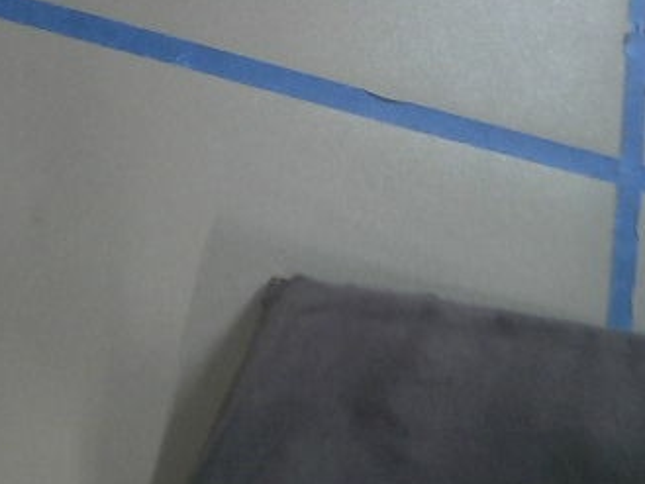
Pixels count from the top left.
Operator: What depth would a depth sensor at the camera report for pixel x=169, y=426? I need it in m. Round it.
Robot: 0.28 metres
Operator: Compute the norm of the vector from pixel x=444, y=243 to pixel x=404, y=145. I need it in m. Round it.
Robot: 0.04 metres
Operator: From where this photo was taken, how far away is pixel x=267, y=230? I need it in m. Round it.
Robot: 0.30 metres
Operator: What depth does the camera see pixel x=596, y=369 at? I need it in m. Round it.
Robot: 0.32 metres
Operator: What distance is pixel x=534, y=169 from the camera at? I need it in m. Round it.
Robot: 0.33 metres
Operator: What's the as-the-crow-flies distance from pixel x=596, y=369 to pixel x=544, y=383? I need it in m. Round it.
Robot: 0.02 metres
